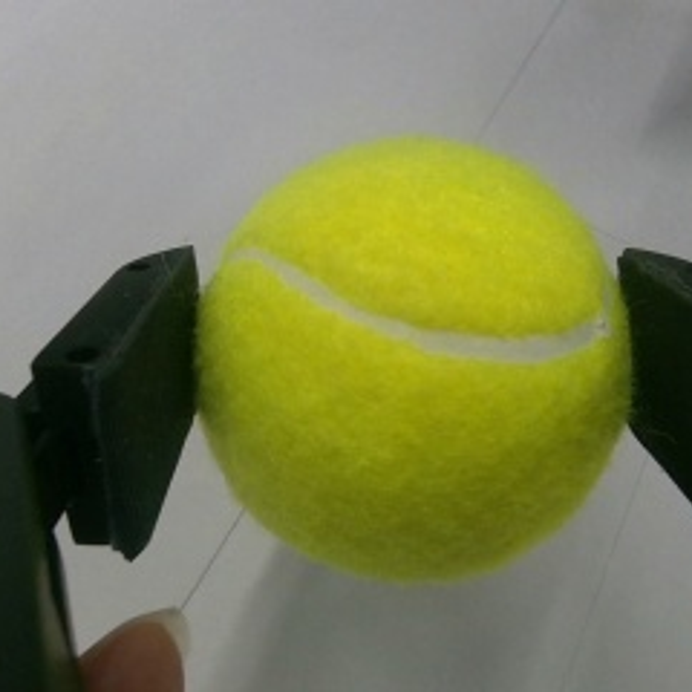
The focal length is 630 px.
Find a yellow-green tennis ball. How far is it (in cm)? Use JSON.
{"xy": [413, 335], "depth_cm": 6.6}
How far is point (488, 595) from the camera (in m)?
0.162
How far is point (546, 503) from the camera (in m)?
0.076
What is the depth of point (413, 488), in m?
0.069
